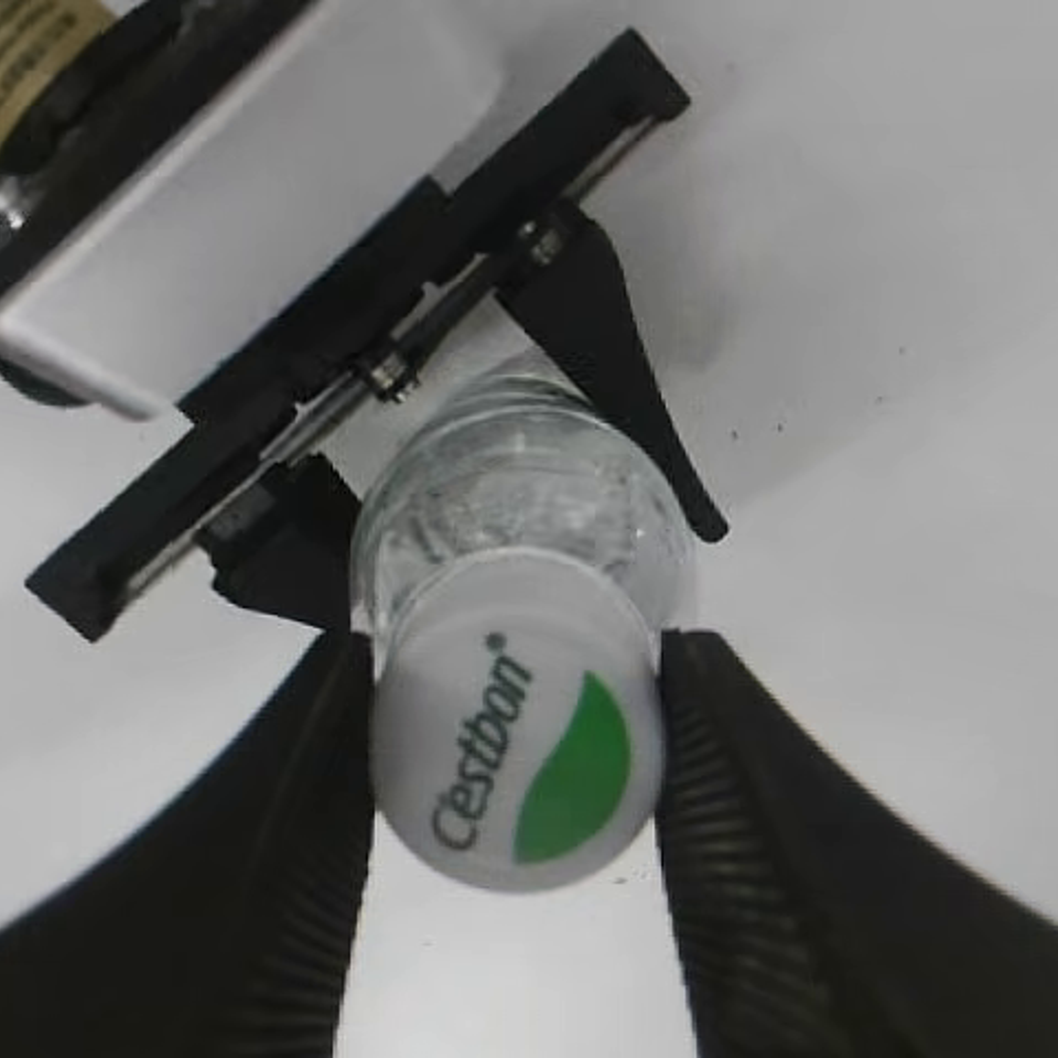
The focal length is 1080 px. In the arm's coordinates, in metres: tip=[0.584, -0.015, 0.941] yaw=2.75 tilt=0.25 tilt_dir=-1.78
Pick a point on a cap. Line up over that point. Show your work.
Cap: pixel (514, 748)
Spot straight below the gripper: (520, 715)
Error right in the picture: about 0.001 m
Error up in the picture: about 0.004 m
Picture right, in the arm's axes = (cos(yaw), sin(yaw)) = (cos(2.75), sin(2.75)) = (-0.924, 0.382)
Picture up, in the arm's axes = (-sin(yaw), cos(yaw)) = (-0.382, -0.924)
Move = error right * picture right + error up * picture up = 0.001 * (-0.924, 0.382) + 0.004 * (-0.382, -0.924) = (-0.002, -0.003) m
New position = tip + move = (0.584, -0.015) + (-0.002, -0.003) = (0.582, -0.018) m
Distance to move = sqrt((-0.002)^2 + (-0.003)^2) = 0.004 m
Lined up to begin with (within 0.02 m)? 0.004 < 0.02, so yes
